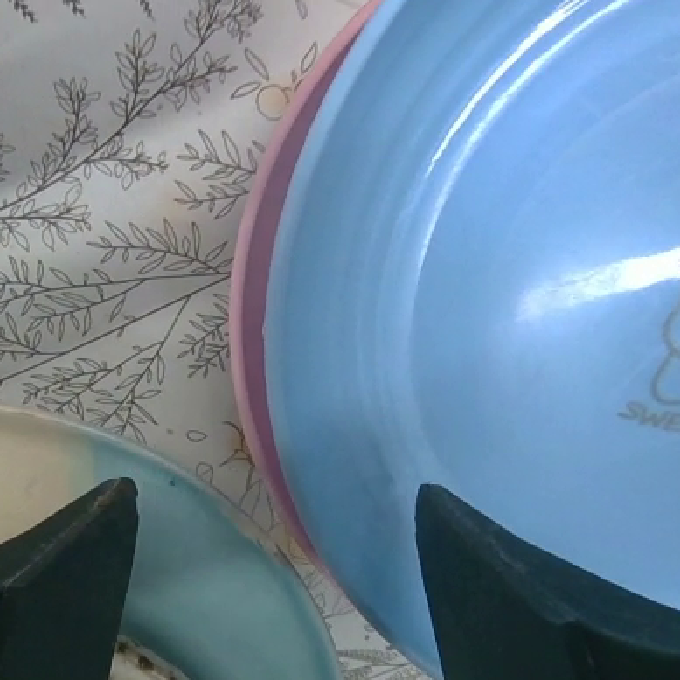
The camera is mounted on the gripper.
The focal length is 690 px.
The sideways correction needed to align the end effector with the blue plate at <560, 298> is 63 mm to the right.
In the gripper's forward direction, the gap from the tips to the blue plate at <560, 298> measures 36 mm.
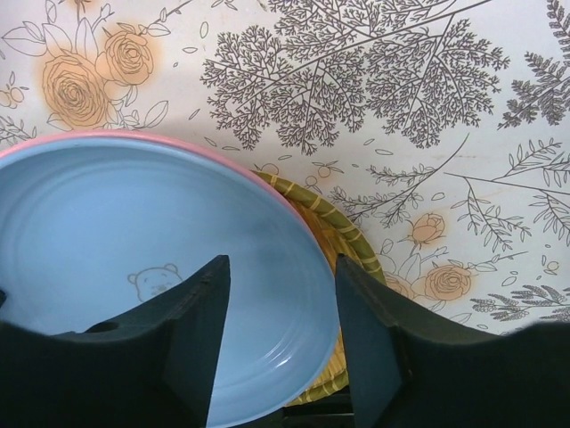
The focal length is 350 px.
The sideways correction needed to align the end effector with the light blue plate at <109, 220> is 89 mm to the left.
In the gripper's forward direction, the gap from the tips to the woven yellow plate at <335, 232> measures 32 mm.
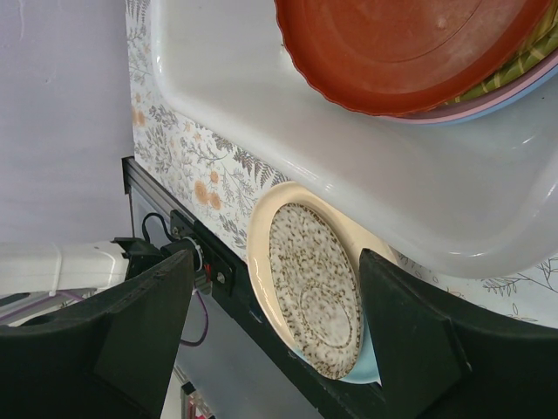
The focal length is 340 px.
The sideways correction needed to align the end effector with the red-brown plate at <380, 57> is 71 mm to the right.
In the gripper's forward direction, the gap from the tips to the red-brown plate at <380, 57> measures 154 mm.
